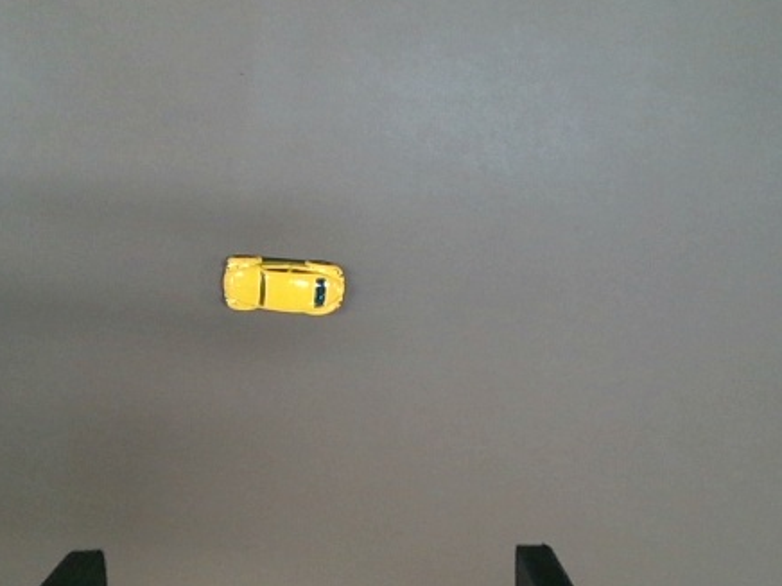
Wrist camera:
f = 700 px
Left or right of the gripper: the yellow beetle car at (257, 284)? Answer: The answer is left.
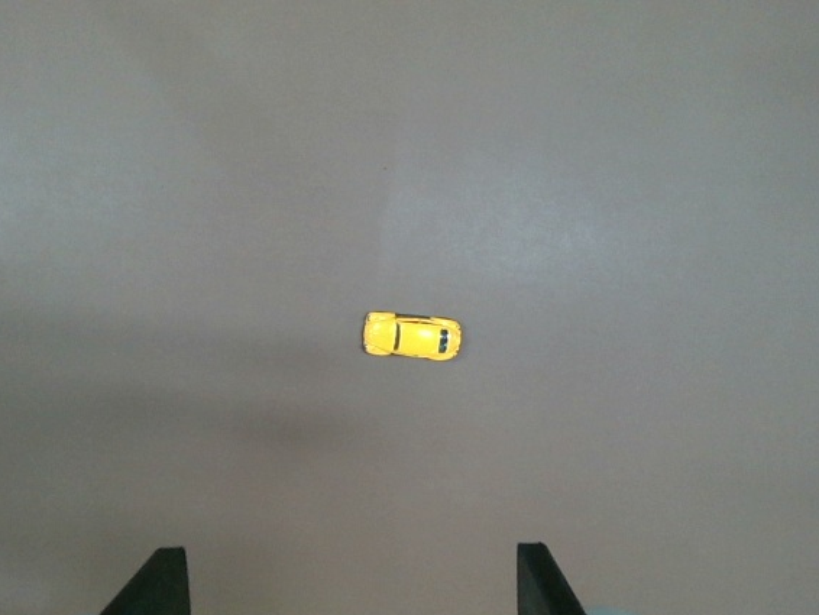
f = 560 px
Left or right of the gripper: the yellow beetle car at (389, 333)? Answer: The answer is right.
